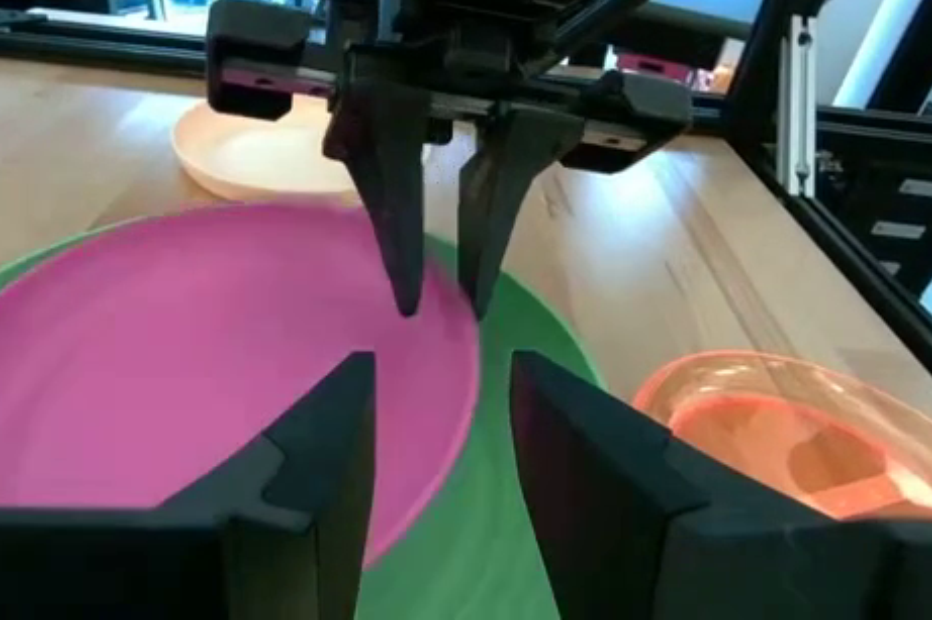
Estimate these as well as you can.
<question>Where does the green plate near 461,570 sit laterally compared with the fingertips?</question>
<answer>right 1.7 cm</answer>
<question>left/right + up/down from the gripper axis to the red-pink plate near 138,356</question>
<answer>left 11.1 cm / down 7.3 cm</answer>
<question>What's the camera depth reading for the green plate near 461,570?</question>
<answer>21.8 cm</answer>
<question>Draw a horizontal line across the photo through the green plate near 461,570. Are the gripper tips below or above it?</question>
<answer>above</answer>
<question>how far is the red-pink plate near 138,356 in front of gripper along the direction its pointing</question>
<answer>14.4 cm</answer>
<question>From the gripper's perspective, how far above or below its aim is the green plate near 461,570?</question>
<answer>down 11.6 cm</answer>
